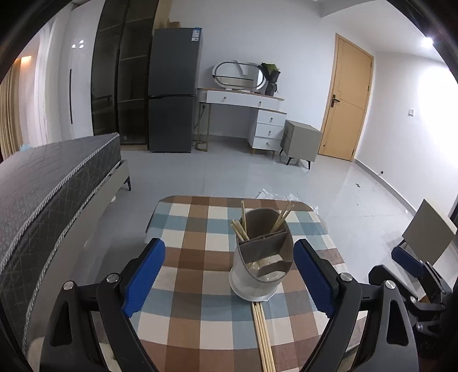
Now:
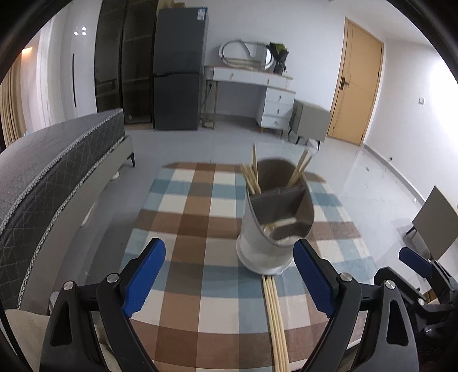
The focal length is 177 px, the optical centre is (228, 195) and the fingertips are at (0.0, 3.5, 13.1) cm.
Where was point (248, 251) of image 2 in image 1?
[238, 284]
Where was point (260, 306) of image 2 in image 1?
[250, 326]
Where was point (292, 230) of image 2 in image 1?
[276, 266]
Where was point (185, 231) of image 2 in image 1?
[185, 264]
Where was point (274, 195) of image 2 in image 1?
[259, 240]
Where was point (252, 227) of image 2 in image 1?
[241, 267]
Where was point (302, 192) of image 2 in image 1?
[284, 235]
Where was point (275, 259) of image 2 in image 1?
[261, 290]
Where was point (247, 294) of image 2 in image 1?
[239, 317]
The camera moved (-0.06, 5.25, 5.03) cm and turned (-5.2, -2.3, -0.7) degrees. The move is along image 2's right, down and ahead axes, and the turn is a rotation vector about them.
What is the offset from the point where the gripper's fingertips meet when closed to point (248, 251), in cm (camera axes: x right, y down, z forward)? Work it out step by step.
Same point in image 1: (238, 284)
Lens distortion: too large to triangulate
Depth ≈ 27.1 cm
Right of the camera ≈ 3.1 cm
Down from the camera ≈ 8.9 cm
Offset = (right, down, depth) − fingertips = (3.1, 8.9, 27.1) − (0.0, 3.5, 13.1) = (3.1, 5.4, 14.0) cm
Between the fingers? no
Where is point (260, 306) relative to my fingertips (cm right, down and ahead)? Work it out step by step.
Same point in image 1: (250, 326)
Lens distortion: too large to triangulate
Depth ≈ 24.4 cm
Right of the camera ≈ 5.2 cm
Down from the camera ≈ 18.0 cm
Offset = (right, down, depth) − fingertips = (5.2, 18.0, 24.4) − (0.0, 3.5, 13.1) = (5.2, 14.5, 11.3) cm
Between the fingers? no
